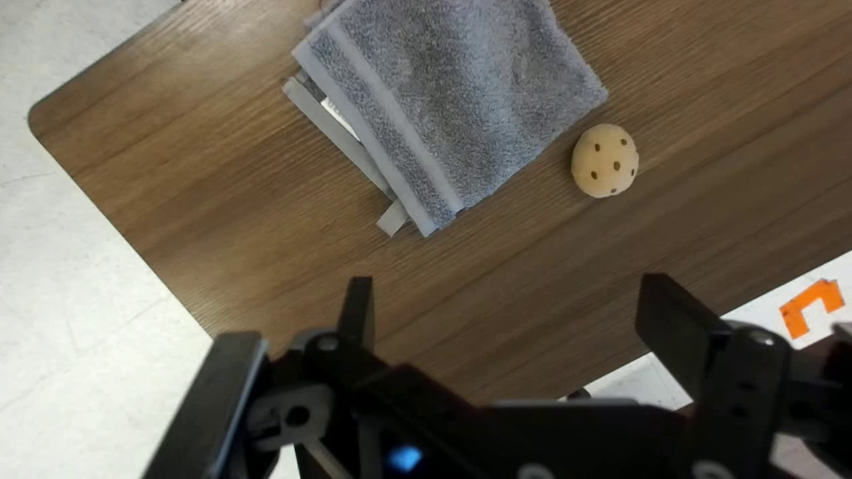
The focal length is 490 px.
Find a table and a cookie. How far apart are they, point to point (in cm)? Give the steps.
Table: pixel (199, 186), depth ≈ 38.0 cm
Cookie: pixel (605, 161), depth ≈ 35.6 cm
Gap across the image ≈ 30.7 cm
Depth gap = 38.0 − 35.6 = 2.4 cm
Distance = √(gap across the image² + depth gap²) = √(30.7² + 2.4²) = 30.8 cm
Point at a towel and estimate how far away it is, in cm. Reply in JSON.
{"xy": [459, 93], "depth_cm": 35.2}
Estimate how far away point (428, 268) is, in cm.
41.3
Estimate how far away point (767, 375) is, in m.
0.096
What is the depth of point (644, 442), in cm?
8.6
